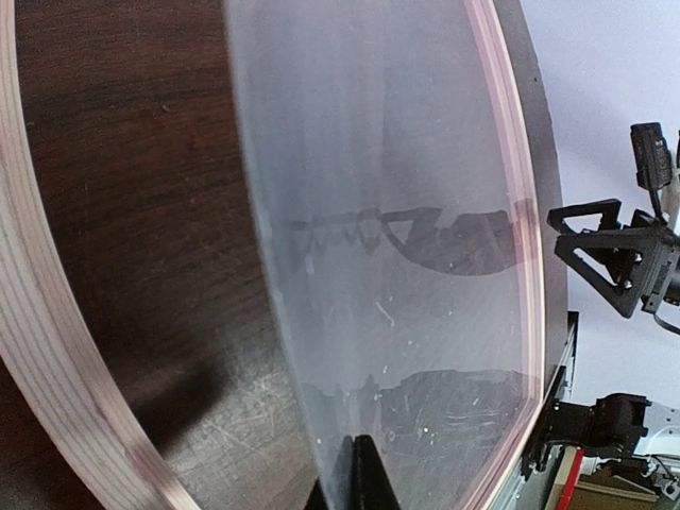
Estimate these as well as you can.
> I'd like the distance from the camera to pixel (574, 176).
Looks like 46.5 centimetres.
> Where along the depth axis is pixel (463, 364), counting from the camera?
That's 21.1 centimetres.
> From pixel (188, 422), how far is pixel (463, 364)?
My estimate is 16.9 centimetres.
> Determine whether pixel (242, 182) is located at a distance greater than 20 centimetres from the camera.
Nope
